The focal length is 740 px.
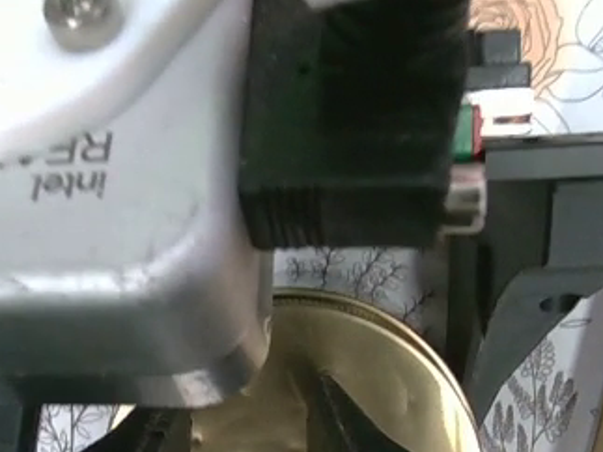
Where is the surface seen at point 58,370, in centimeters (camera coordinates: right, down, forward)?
(-2.1, 1.2, 6.0)

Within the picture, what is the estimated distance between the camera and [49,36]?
2.15 inches

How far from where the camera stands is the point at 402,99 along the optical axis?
0.185 ft

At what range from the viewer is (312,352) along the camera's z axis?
14.8 centimetres

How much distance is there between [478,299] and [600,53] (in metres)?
0.087

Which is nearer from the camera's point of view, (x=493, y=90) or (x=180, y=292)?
(x=180, y=292)

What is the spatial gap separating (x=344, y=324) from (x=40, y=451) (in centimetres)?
13.2

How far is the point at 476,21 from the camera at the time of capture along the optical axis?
0.210m

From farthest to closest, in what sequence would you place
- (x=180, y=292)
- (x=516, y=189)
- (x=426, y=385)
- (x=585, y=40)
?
(x=585, y=40), (x=426, y=385), (x=516, y=189), (x=180, y=292)

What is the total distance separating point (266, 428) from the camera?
14.9 cm

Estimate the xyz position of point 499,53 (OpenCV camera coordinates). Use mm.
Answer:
(29, -25, 114)

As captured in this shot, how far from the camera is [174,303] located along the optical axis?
0.051 meters

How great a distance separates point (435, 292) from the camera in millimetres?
213

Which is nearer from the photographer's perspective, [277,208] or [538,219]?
[277,208]

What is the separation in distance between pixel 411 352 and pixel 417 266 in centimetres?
6.7

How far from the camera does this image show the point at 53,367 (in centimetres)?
6.0

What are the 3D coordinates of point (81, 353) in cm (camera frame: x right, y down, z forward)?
(-1.8, 1.0, 5.7)

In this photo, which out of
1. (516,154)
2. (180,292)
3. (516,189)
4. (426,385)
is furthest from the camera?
(426,385)

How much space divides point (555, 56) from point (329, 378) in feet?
0.393

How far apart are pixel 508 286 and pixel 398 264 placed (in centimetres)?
8.1

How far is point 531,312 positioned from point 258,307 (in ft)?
0.315

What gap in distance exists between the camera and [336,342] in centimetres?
14.8
